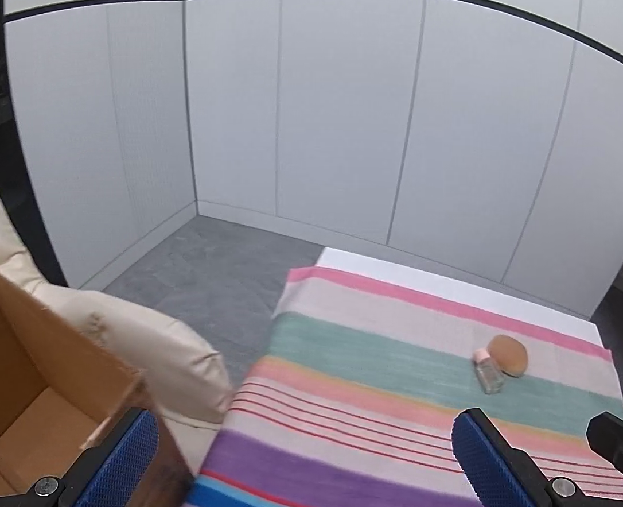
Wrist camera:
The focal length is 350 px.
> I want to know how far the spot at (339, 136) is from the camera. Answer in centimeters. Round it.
about 119 cm
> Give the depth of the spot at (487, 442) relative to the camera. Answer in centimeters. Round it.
about 8 cm
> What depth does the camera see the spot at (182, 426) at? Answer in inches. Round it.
about 14 in
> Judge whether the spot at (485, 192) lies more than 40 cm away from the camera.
yes
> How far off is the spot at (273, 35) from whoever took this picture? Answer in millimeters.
about 1062 mm
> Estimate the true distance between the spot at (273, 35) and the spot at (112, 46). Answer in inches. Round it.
about 22 in
